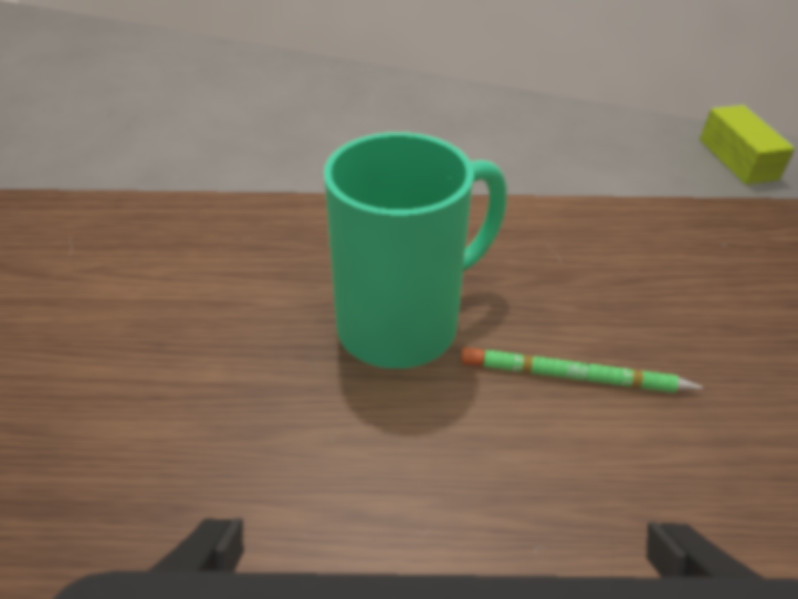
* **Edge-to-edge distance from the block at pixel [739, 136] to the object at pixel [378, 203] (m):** 0.214 meters
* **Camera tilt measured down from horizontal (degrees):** 43 degrees
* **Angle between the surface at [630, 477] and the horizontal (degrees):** 0 degrees
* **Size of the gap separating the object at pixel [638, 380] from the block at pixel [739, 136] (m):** 0.209 meters
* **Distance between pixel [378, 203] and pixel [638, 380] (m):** 0.161 meters
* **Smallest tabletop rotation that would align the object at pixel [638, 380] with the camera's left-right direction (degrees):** 10 degrees
